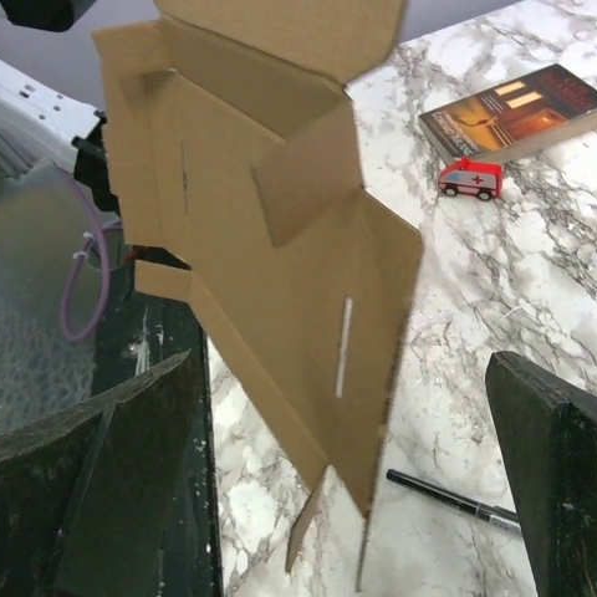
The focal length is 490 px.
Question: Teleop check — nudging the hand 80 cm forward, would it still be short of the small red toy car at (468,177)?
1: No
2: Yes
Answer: 1

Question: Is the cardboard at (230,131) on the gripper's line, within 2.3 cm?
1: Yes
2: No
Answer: 2

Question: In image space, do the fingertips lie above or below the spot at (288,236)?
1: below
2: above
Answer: 1

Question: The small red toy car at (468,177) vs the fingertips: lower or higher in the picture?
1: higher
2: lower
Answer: 1

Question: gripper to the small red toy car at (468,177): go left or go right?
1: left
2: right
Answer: 2

